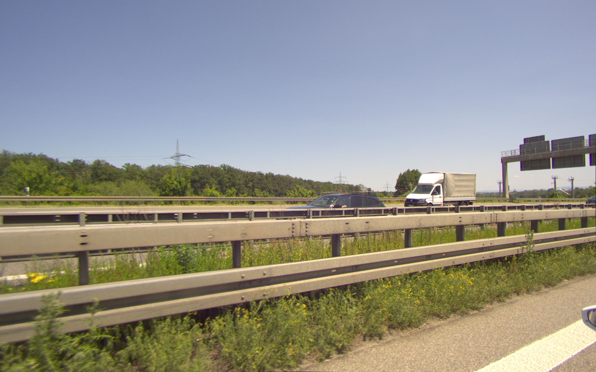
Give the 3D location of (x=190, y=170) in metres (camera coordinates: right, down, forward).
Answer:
(-10.33, -1.60, 28.62)

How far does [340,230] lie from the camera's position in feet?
12.2

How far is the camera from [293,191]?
124 ft

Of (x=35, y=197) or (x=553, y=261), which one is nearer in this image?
(x=553, y=261)

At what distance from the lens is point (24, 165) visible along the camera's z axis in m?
25.9

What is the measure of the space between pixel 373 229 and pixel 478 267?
262cm

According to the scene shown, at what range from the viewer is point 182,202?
25.5 m

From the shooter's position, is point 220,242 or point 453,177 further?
point 453,177

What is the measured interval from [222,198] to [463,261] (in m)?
28.5

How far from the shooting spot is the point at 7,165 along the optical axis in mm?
25739

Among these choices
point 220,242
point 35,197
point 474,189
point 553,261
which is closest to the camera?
point 220,242

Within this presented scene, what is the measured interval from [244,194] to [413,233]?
85.4 ft

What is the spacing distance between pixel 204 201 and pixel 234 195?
2578mm

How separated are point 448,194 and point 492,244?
22019 mm

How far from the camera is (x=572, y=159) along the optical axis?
45017 millimetres

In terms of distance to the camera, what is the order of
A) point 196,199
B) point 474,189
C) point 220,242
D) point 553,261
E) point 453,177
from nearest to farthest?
1. point 220,242
2. point 553,261
3. point 453,177
4. point 474,189
5. point 196,199

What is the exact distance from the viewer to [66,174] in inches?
984

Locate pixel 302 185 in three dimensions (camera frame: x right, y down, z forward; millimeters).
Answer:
(235, -286, 38734)

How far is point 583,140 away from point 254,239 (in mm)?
57160

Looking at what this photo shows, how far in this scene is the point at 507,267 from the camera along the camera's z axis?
5.31 metres

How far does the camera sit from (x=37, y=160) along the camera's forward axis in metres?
23.8

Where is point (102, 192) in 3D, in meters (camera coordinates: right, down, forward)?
(-17.27, 0.37, 26.75)

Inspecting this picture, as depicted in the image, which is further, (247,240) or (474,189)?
(474,189)
